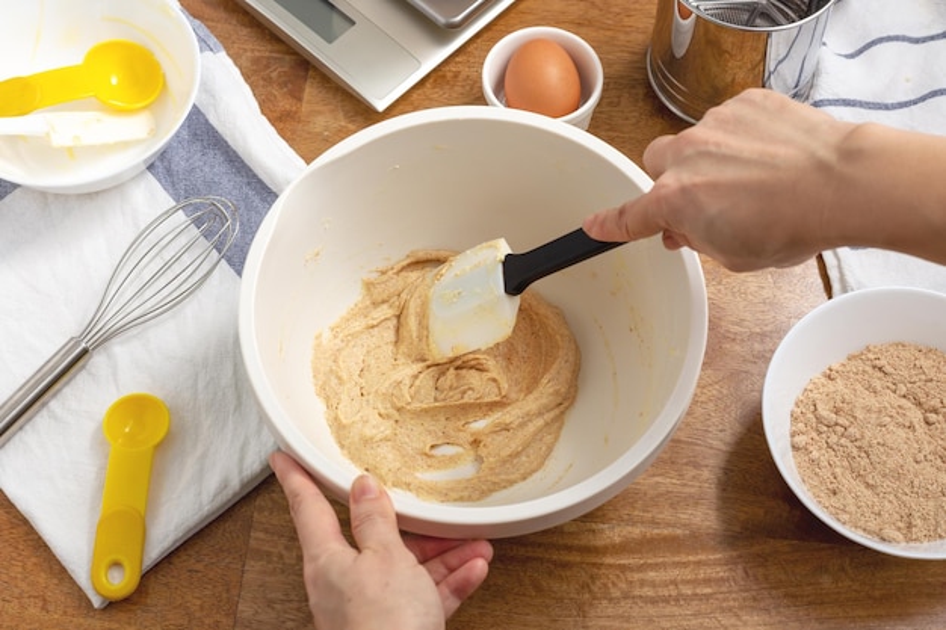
Is the yellow measuring spoon near (x=126, y=493) in excess of 72 in from the lens?

no

Could you work out the distance between pixel (x=316, y=139) and the yellow measuring spoon near (x=126, y=493)? [inches]

approx. 10.3 in

For this image, determine the depth of the brown egg near (x=543, y=79). [inches]

approx. 35.6 in

what is distance between pixel (x=729, y=2) and the brown egg near (x=543, y=79)
[inches]

approx. 5.3 in

Work out how far pixel (x=316, y=139) is from the camera's viewpoint. [inches]

approx. 37.7 in

Tell me if pixel (x=377, y=325) is nearer to the camera than 60 in.

yes

Tell me how far into the scene pixel (x=729, y=2) sits, measured from the camera. [inches]

approx. 37.0 in

